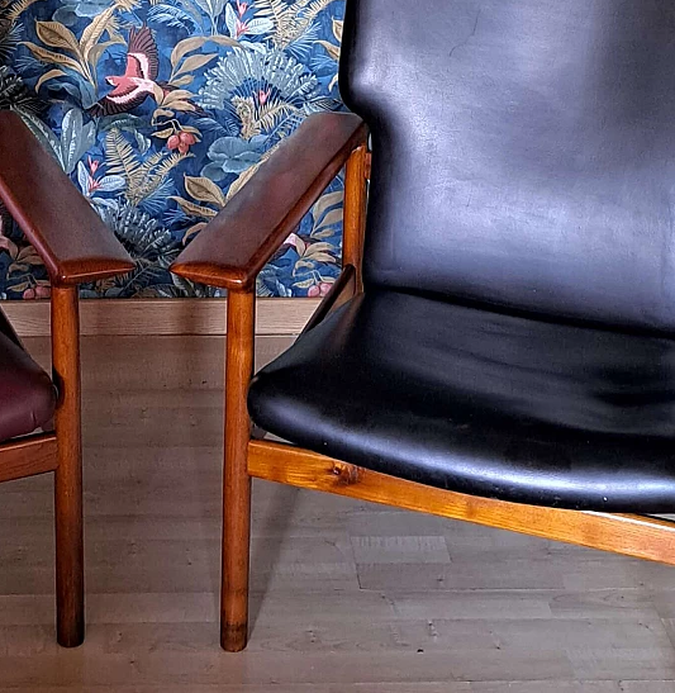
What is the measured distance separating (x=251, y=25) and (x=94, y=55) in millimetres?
269

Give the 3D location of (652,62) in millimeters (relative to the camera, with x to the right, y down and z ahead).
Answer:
(406, -368, 2132)

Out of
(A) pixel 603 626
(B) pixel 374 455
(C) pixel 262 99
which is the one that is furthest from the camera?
(C) pixel 262 99

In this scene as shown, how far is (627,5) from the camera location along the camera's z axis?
213 centimetres

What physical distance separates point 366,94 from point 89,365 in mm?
823

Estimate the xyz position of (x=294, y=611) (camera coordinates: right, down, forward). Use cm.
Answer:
(-6, 35, 216)

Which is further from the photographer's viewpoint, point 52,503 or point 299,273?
point 299,273

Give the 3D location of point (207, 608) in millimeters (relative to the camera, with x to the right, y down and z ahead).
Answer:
(-175, 352, 2147)

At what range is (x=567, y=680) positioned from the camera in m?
2.06

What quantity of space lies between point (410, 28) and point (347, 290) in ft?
1.25

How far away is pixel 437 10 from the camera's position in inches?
85.8

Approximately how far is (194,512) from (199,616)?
266 millimetres

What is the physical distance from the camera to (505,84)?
7.15 ft

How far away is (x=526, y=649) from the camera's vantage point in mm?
2112

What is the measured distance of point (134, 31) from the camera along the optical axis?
8.73 ft

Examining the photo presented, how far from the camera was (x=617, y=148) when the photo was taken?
215 centimetres

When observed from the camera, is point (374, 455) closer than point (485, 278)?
Yes

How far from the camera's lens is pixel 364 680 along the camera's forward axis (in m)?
2.03

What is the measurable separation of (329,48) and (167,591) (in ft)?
3.33

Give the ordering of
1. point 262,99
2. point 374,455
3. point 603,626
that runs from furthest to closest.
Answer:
point 262,99, point 603,626, point 374,455

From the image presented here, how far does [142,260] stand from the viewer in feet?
9.34

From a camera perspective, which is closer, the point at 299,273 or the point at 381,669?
the point at 381,669

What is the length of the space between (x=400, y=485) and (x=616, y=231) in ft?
1.67
